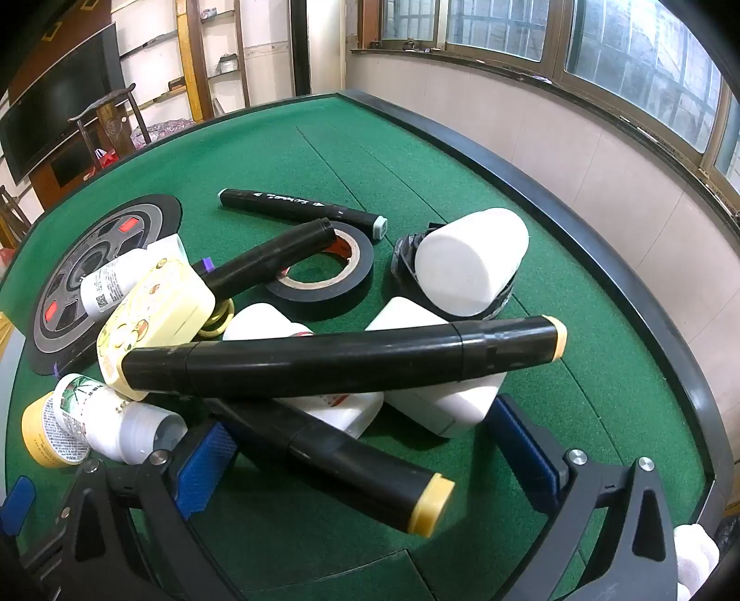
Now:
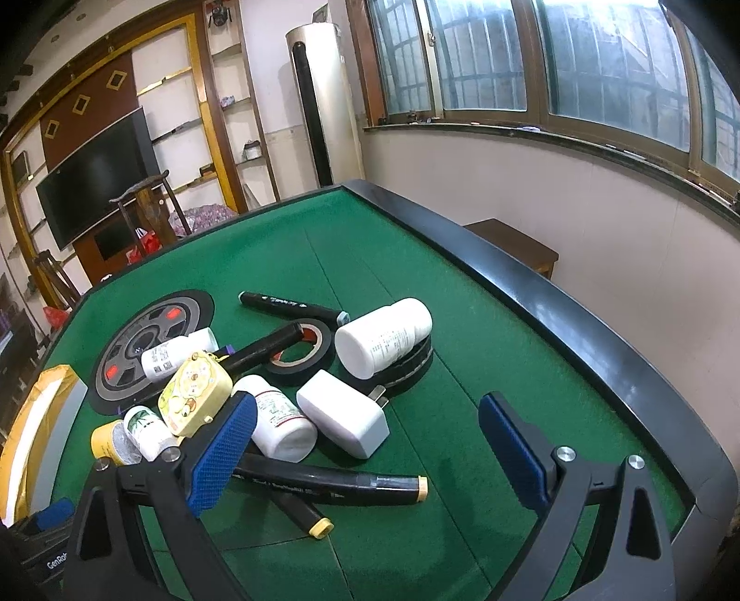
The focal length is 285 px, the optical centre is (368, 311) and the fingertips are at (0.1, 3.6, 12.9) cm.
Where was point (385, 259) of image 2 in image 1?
[409, 163]
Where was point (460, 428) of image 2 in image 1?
[551, 384]
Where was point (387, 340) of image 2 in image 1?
[499, 256]
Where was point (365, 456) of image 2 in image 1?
[446, 436]
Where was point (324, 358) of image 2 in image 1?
[364, 283]
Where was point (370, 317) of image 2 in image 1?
[468, 221]
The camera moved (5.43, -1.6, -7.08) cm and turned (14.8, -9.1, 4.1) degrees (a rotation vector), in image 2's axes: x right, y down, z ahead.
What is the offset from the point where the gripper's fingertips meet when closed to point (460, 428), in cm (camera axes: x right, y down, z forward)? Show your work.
In image 1: (551, 384)
Lens distortion: too large to triangulate
Depth ≈ 15.9 cm
Right of the camera ≈ 5.7 cm
Down from the camera ≈ 7.2 cm
Offset = (right, down, depth) − fingertips = (5.7, 7.2, 15.9) − (0.1, 3.6, 12.9) = (5.6, 3.6, 3.0) cm
Would closing now pinch that exact spot? no
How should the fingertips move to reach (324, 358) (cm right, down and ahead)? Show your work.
In image 1: (364, 283)
Lens distortion: small
Without the rotation = (364, 283) rotated by (-14.8, 9.1, -4.1) degrees = (411, 356)
Parallax in x = 411 − 324 = 87 px
Pixels from centre = 411 − 368 = 43 px
Depth = (focal length × move right − pixels from centre × move ahead) / parallax = (285 × 5.43 − 43 × (-7.08)) / 87 = (1547.55 − (-304.44)) / 87 = 1851.99 / 87 = 21.3 cm
Right of the camera = (x − centre x) × depth / focal length = (324 − 368) × 21.3 / 285 = -3.3 cm
Down from the camera = (y − centre y) × depth / focal length = (358 − 311) × 21.3 / 285 = 3.5 cm
Offset = (right, down, depth) − fingertips = (-3.3, 3.5, 21.3) − (0.1, 3.6, 12.9) = (-3.4, -0.1, 8.4) cm
Would closing now pinch that exact spot? no
